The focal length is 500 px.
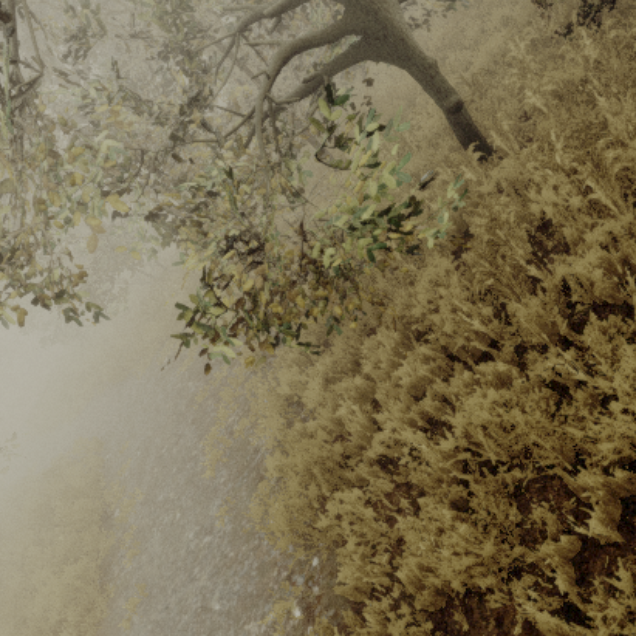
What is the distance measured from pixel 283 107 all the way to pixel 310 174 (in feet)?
3.61

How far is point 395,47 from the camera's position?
5.63 m

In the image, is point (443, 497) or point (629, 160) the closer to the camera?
point (443, 497)

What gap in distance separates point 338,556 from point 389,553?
49 cm

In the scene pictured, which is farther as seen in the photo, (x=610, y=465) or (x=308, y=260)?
(x=308, y=260)

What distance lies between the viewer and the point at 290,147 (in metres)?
6.16

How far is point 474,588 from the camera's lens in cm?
318

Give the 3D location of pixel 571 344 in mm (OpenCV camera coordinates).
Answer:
(2005, 223, 3910)

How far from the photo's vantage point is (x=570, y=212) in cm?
424

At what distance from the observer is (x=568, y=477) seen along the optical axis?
293 cm

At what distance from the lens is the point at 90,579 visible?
26.1 ft

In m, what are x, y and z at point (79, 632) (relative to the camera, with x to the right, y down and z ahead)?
(-3.60, 4.75, 7.14)

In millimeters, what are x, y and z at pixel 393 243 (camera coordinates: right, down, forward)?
(899, -860, 5978)

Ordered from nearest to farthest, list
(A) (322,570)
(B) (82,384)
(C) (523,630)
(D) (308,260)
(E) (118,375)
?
1. (C) (523,630)
2. (D) (308,260)
3. (A) (322,570)
4. (E) (118,375)
5. (B) (82,384)

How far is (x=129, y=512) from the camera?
876cm

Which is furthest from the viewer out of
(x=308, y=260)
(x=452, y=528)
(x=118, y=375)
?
(x=118, y=375)

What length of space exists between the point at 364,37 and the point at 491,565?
17.4ft

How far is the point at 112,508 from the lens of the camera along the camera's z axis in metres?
9.49

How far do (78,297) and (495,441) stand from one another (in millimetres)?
3560

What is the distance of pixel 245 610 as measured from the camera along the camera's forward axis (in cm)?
482

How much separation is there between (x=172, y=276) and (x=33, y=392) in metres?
27.4

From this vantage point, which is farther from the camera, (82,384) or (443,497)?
(82,384)
